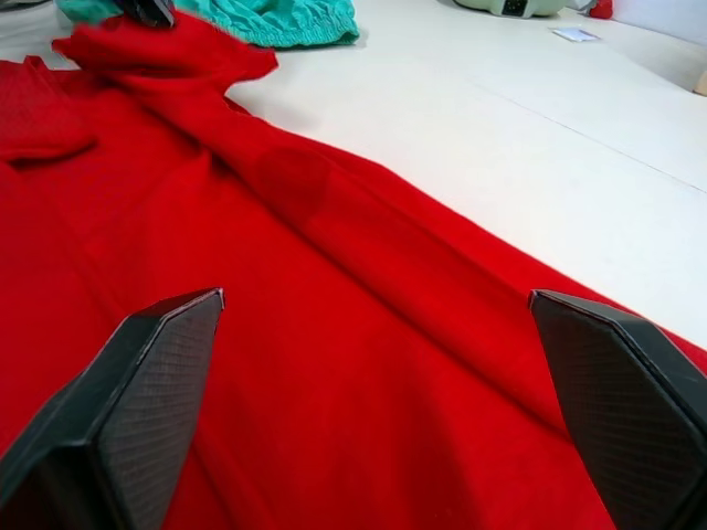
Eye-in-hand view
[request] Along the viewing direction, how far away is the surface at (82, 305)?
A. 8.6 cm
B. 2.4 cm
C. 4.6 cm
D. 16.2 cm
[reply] D.
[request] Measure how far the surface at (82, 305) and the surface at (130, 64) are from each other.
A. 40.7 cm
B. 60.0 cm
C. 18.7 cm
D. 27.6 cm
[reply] C.
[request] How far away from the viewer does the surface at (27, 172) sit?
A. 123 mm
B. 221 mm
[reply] B.
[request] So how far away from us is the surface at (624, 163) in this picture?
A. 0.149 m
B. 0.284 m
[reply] B.
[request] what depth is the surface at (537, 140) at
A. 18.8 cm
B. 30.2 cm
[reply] B.
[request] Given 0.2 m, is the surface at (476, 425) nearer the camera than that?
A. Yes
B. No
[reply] A.
